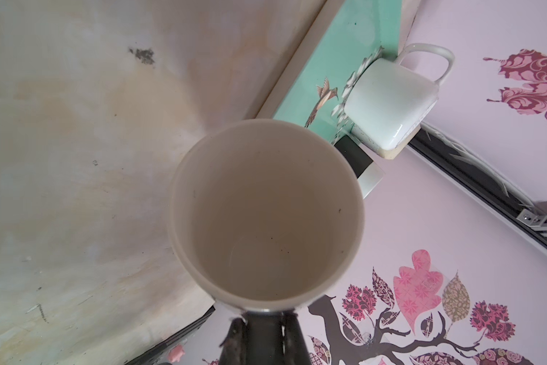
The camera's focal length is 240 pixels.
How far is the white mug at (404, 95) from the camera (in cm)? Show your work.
Physical size: about 9.2 cm
Edges: (369, 66), (427, 113)
Apparent size = sqrt((427 - 369)^2 + (113 - 66)^2) = 75 px
Depth = focal length * physical size / apparent size = 240 * 9.2 / 75 = 29.4 cm
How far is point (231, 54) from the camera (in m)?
0.148
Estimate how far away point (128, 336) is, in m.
0.351
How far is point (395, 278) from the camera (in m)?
0.627
